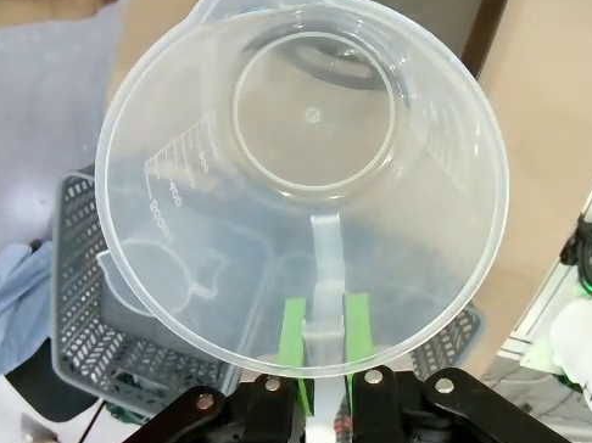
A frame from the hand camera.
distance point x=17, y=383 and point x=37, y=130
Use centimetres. Roughly 101 cm in a straight line.
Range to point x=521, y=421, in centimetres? 8 cm or so.
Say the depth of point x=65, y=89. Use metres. That's 1.41 m.
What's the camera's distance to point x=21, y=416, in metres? About 2.26 m from the camera.
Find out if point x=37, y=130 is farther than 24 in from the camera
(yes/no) yes
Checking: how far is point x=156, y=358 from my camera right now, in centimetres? That's 59 cm.
